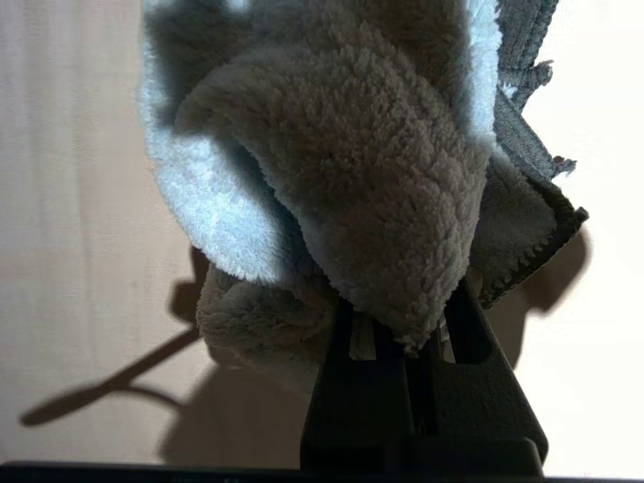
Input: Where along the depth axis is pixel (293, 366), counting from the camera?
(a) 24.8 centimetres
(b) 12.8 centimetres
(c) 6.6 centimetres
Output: (b) 12.8 centimetres
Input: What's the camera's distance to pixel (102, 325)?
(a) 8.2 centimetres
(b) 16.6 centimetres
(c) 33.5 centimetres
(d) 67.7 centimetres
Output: (b) 16.6 centimetres
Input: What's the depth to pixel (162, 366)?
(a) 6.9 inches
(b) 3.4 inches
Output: (a) 6.9 inches
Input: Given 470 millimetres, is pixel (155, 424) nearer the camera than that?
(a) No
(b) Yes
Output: (b) Yes
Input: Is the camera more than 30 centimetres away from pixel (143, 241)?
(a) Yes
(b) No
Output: (b) No
